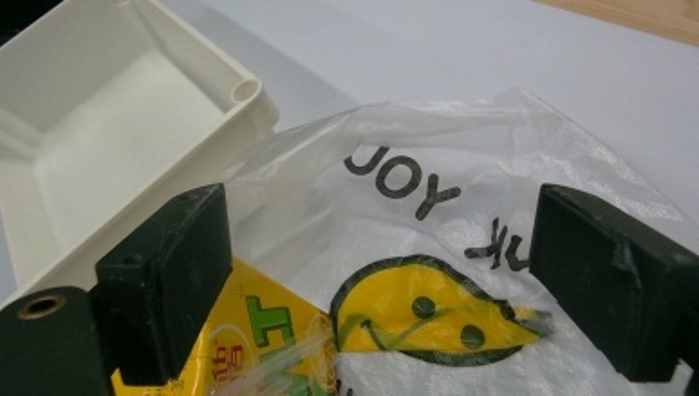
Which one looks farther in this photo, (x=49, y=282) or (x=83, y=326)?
(x=49, y=282)

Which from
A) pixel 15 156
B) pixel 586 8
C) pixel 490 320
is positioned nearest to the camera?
pixel 490 320

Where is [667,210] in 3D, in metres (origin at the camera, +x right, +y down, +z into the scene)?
(0.119, 0.005, 0.143)

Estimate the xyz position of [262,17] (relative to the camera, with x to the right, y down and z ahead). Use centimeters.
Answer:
(-8.8, -18.5, 40.0)

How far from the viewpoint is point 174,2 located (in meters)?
0.492

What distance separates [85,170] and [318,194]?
24.6 centimetres

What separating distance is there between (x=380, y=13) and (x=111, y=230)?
0.268 meters

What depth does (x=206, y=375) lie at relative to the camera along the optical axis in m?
0.111

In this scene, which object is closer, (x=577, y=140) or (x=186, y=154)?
(x=577, y=140)

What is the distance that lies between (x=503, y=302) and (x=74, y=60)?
438mm

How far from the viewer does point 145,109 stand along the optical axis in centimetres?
37.7

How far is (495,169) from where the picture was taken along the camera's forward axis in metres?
0.211

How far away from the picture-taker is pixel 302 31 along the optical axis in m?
0.363

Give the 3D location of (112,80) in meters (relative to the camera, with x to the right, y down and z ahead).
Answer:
(-0.248, -0.123, 0.413)

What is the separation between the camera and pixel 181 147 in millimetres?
330

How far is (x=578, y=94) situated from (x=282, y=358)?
0.224m

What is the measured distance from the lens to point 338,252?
0.235 m

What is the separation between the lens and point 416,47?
302 mm

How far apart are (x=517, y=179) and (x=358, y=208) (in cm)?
10.0

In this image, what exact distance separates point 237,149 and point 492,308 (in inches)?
6.26

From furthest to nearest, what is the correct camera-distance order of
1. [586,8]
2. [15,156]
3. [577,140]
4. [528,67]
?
[15,156], [586,8], [528,67], [577,140]

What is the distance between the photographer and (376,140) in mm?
190

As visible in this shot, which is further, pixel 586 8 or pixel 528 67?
pixel 586 8
